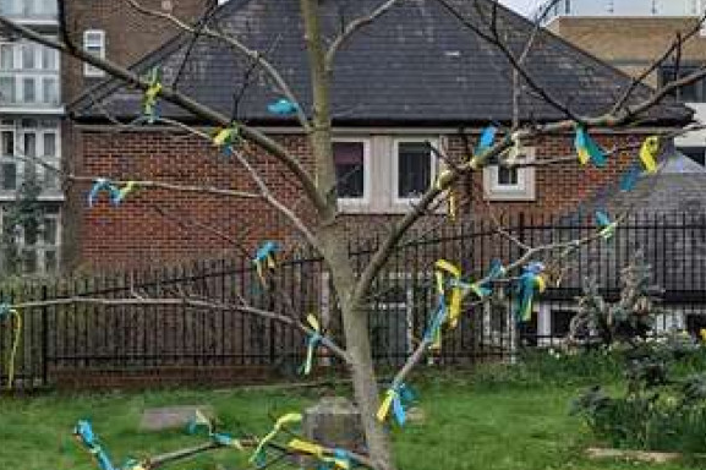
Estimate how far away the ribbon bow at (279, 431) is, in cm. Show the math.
Edge pixels: (250, 461), (300, 411)
Physical span ≈ 16.5 cm
Apparent span = √((300 − 250)² + (461 − 411)²) = 71 px
Focal length ≈ 1190 px
Distance = focal length × physical span ÷ apparent span = 1190 × 16.5 ÷ 71 = 276.5 cm
